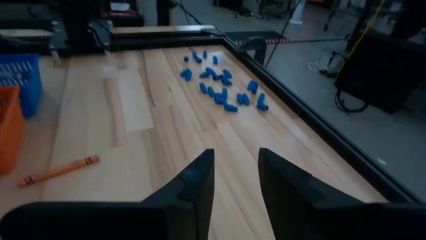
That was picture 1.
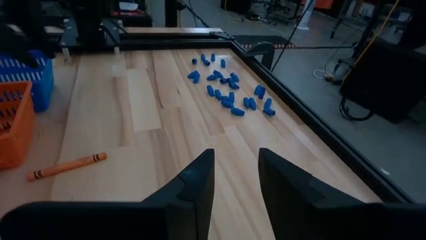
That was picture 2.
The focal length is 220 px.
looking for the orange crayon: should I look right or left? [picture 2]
left
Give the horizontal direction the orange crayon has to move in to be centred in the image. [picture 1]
right
